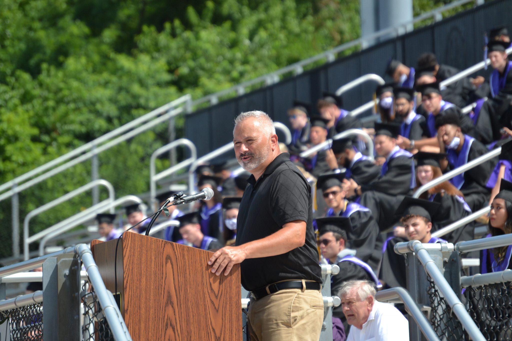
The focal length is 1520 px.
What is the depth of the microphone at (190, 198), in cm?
728.9
